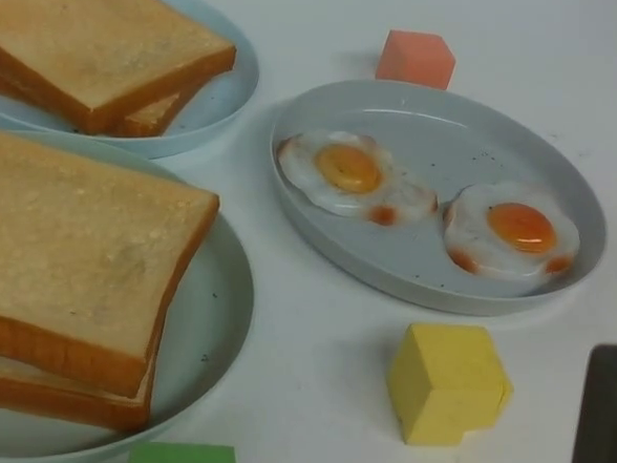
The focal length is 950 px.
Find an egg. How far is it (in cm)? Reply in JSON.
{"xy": [348, 176], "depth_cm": 52.0}
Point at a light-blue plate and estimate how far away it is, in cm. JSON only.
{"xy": [214, 108], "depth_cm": 56.6}
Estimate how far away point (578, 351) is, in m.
0.480
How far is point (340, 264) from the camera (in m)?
0.475
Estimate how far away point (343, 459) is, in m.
0.386
